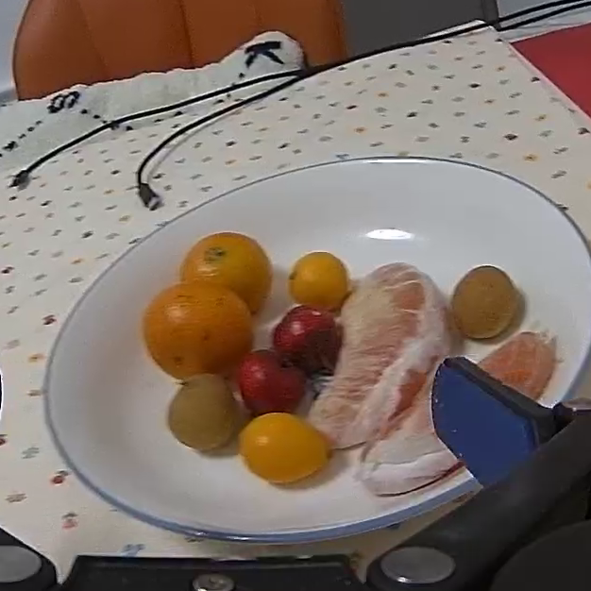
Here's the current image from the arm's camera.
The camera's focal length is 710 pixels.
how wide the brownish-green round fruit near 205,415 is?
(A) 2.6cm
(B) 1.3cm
A
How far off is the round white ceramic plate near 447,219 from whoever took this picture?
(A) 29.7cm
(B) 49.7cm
A
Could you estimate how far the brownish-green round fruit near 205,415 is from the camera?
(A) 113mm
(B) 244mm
B
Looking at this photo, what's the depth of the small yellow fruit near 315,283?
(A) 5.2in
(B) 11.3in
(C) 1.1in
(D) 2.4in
B
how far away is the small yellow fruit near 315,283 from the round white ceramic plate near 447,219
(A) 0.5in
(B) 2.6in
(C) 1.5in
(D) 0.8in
B
